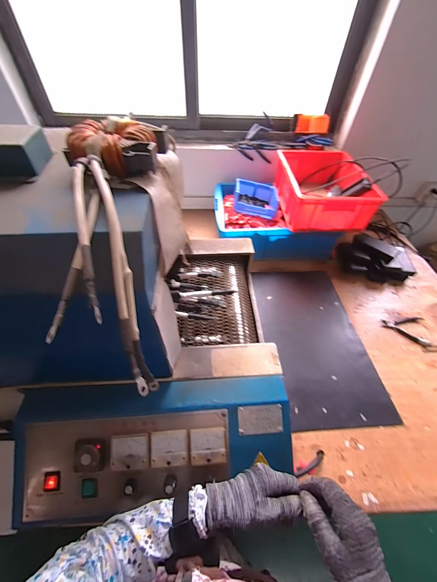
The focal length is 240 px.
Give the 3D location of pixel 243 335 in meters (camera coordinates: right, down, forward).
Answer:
(0.061, 0.109, 0.579)

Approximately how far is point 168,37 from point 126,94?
0.282 m

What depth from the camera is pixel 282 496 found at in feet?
1.074

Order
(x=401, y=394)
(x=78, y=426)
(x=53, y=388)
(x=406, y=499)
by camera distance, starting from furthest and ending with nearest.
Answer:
1. (x=401, y=394)
2. (x=406, y=499)
3. (x=53, y=388)
4. (x=78, y=426)

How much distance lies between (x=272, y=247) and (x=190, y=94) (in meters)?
0.700

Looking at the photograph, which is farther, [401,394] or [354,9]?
[354,9]

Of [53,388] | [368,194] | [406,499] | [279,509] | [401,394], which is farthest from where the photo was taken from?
[368,194]

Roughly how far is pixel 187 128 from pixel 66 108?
1.650 ft

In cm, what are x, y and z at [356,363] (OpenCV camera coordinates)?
(42.6, 22.3, 73.3)

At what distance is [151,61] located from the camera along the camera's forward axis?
104.0cm

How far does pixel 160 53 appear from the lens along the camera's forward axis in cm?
103.2

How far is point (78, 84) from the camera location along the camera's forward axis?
0.975 m

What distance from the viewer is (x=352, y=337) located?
79.3 cm

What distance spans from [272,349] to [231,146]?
91.6 cm

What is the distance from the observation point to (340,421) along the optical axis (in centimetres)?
62.7

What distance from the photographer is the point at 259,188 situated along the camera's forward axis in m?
1.043

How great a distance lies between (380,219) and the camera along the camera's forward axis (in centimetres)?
111.5

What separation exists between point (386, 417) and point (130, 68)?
159.0cm

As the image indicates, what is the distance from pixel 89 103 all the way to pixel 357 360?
146.1 centimetres

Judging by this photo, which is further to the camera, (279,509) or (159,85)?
(159,85)

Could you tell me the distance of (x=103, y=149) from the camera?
30.6 centimetres

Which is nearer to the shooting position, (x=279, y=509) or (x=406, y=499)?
(x=279, y=509)

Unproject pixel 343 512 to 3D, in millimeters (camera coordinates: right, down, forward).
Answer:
(149, 264, 283)
